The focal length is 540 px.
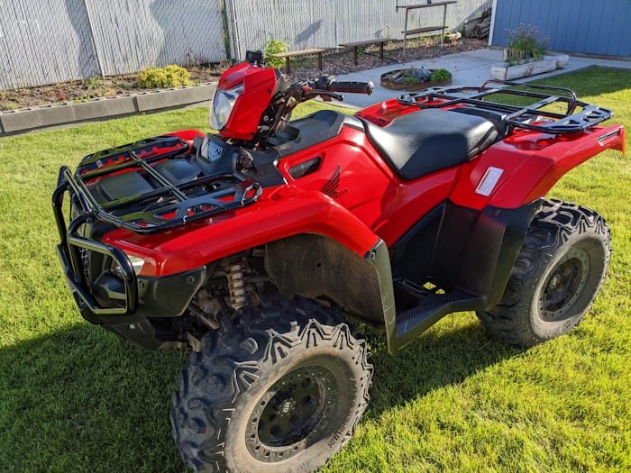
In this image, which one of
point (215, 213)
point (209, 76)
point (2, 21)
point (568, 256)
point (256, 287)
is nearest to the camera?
point (215, 213)

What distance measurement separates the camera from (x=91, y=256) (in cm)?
230

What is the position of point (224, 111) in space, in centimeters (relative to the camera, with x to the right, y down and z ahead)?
(-39, -53, 230)

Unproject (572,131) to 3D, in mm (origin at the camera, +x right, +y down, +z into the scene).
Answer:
(1309, -532, 2746)

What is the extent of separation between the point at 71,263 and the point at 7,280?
197cm

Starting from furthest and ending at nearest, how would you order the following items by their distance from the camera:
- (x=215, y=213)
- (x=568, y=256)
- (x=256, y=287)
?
(x=568, y=256) > (x=256, y=287) > (x=215, y=213)

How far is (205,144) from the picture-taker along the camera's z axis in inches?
98.1

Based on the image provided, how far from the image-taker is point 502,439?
2.59m

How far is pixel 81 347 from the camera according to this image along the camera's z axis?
333 cm

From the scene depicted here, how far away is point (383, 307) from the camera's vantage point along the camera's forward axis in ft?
7.60

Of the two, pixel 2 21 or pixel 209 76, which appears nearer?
pixel 2 21

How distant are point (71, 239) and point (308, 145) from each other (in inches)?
41.1

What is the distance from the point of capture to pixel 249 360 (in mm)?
2029

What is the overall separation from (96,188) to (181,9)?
387 inches

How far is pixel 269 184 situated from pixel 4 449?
1.89m

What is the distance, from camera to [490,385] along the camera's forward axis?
2.92 m

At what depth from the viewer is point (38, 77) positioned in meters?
9.66

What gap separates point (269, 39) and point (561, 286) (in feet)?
35.9

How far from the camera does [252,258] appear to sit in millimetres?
2396

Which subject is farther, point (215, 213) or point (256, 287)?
point (256, 287)

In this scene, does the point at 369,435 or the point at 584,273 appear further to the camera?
the point at 584,273

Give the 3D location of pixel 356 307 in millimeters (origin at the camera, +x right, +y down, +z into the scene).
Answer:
(192, 333, 2525)

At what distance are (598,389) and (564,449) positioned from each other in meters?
0.50
